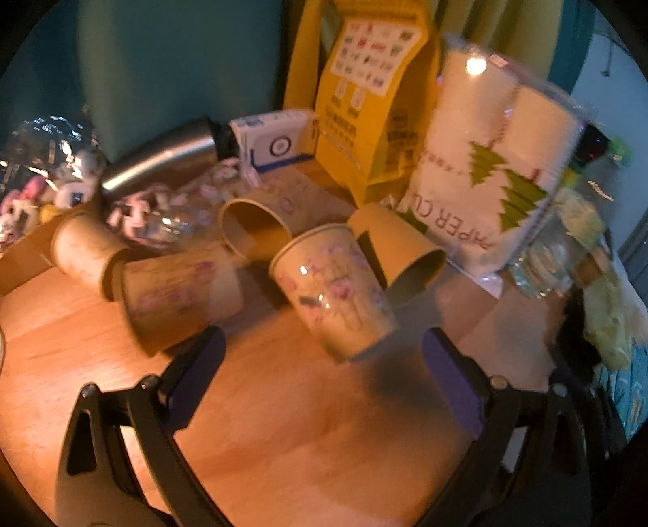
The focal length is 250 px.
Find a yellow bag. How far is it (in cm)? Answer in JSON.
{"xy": [376, 92], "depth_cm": 19.4}
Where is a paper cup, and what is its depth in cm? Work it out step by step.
Location: (322, 271)
Edges: (300, 236), (369, 347)
Apparent span = √((369 - 300)² + (347 - 236)²) = 131 px
True span ≈ 8.4 cm
Depth = focal length · true span / apparent span = 250 · 8.4 / 131 = 16.0 cm
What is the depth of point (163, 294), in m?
0.14
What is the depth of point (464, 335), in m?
0.20
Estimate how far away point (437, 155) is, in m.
0.20
